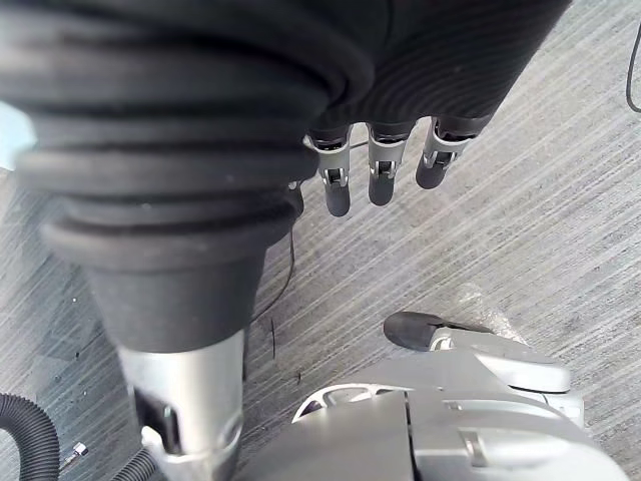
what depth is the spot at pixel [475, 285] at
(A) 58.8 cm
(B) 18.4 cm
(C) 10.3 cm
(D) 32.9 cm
A
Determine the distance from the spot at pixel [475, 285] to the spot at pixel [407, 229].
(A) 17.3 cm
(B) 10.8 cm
A
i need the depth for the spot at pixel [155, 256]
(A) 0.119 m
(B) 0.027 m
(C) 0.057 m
C
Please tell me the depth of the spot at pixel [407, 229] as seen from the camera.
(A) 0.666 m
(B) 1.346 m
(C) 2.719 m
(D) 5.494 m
A
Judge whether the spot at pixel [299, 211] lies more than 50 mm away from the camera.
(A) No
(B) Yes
B
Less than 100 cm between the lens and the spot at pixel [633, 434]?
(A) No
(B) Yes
B
